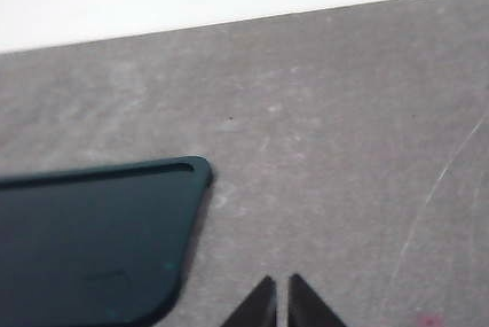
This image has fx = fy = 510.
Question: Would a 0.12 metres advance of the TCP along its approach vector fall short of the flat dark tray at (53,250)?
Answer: yes

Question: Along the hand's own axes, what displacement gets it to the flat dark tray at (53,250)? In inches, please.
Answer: 5.9 inches left, 4.0 inches down and 7.7 inches forward

